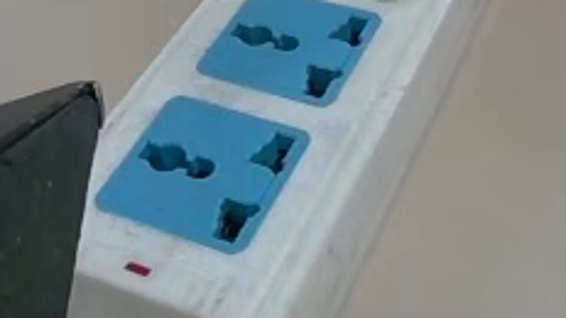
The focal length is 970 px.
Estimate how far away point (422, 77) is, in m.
0.23
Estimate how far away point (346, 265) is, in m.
0.20
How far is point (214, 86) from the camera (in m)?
0.21
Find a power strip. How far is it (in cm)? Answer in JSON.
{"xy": [258, 150], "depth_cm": 19.9}
